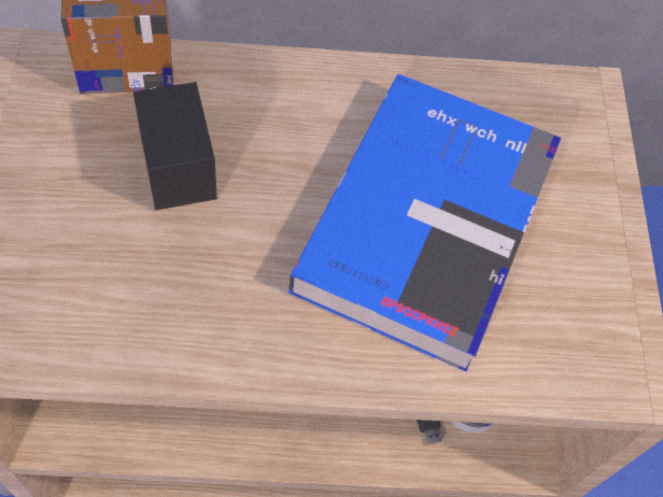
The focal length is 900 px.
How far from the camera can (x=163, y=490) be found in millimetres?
941

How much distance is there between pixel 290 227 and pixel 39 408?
0.974ft

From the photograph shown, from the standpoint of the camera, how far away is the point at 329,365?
23.35 inches

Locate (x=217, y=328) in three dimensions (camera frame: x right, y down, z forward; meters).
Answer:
(-0.076, 0.053, 0.599)

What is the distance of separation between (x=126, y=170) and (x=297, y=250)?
0.14m

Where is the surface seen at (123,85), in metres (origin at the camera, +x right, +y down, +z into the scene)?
(-0.158, -0.124, 0.676)

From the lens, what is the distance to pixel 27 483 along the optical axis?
2.636ft

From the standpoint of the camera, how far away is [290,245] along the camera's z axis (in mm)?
633

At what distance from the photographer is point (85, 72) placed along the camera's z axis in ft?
2.16

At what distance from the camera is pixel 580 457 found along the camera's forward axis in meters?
0.73

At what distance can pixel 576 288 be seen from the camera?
63.6 centimetres

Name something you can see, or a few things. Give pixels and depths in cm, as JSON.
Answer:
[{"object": "book", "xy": [426, 221], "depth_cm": 61.9}, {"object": "box", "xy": [118, 39], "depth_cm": 63.1}]

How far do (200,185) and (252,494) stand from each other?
443mm

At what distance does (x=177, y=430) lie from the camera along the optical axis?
76.8cm
